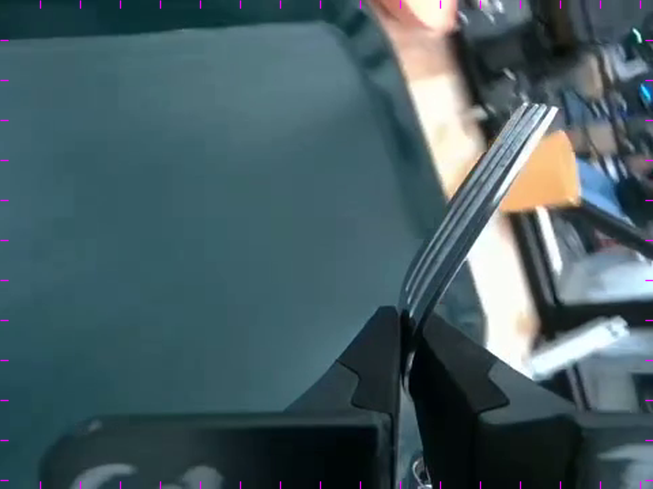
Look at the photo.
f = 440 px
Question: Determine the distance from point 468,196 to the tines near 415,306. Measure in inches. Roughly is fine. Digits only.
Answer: 1

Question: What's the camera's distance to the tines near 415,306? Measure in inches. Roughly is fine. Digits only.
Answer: 4

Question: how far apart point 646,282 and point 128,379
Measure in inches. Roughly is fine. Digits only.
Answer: 24

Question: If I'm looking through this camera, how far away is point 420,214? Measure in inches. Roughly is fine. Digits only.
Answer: 16

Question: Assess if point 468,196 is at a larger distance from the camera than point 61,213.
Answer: No

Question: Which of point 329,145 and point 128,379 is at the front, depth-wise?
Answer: point 128,379

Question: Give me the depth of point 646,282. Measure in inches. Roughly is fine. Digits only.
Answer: 21

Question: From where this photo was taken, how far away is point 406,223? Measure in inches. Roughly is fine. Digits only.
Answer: 15

